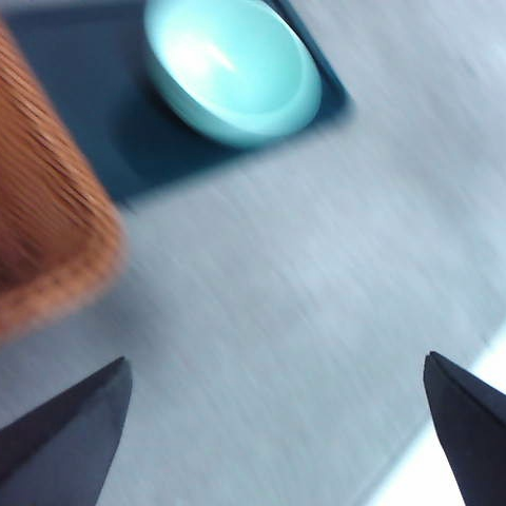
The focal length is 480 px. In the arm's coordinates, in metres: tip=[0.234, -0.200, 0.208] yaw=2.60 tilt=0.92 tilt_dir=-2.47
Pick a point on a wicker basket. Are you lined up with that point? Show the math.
Wicker basket: pixel (20, 233)
Where the gripper would land, going straight down: (145, 445)
Gap right in the picture ≈ -0.086 m
Gap up in the picture ≈ 0.105 m
Picture right, in the arm's axes = (cos(yaw), sin(yaw)) = (cos(2.60), sin(2.60)) = (-0.857, 0.516)
Picture up, in the arm's axes = (-sin(yaw), cos(yaw)) = (-0.516, -0.857)
Move = gap right × picture right + gap up × picture up = -0.086 × (-0.857, 0.516) + 0.105 × (-0.516, -0.857) = (0.020, -0.134) m
Target = tip + move = (0.234, -0.200) + (0.020, -0.134) = (0.254, -0.334) m
Distance to move = √(0.020² + (-0.134)²) = 0.135 m
Lined up (within 0.02 m)? 0.135 ≥ 0.02, so no
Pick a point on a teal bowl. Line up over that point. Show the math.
Teal bowl: pixel (232, 69)
Where the gripper would land, going straight down: (145, 445)
Gap right in the picture ≈ 0.029 m
Gap up in the picture ≈ 0.288 m
Picture right, in the arm's axes = (cos(yaw), sin(yaw)) = (cos(2.60), sin(2.60)) = (-0.857, 0.516)
Picture up, in the arm's axes = (-sin(yaw), cos(yaw)) = (-0.516, -0.857)
Move = gap right × picture right + gap up × picture up = 0.029 × (-0.857, 0.516) + 0.288 × (-0.516, -0.857) = (-0.173, -0.232) m
Target = tip + move = (0.234, -0.200) + (-0.173, -0.232) = (0.061, -0.432) m
Distance to move = √((-0.173)² + (-0.232)²) = 0.289 m
Lined up already (within 0.02 m)? 0.289 ≥ 0.02, so no
